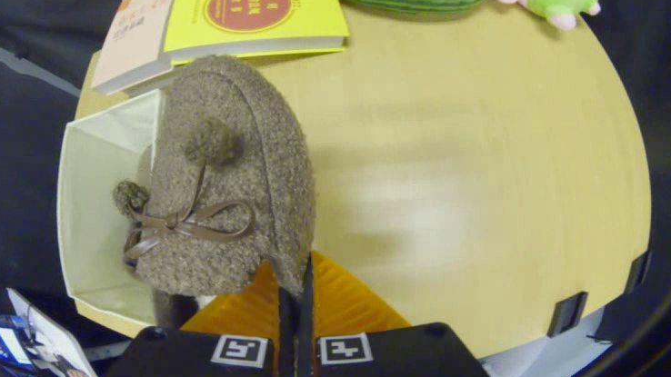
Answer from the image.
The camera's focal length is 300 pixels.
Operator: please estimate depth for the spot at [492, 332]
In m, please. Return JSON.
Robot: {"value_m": 0.304}
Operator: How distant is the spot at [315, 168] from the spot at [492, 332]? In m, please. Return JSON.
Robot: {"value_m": 0.353}
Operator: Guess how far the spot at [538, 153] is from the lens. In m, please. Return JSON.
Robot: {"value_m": 0.333}
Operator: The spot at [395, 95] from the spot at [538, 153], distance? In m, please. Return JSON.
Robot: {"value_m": 0.224}
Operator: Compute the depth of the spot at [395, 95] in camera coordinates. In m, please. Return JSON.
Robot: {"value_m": 0.387}
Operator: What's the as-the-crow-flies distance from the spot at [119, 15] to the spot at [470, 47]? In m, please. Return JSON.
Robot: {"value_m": 0.664}
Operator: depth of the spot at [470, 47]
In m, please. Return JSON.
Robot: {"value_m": 0.379}
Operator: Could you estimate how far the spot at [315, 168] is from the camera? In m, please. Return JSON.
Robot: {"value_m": 0.388}
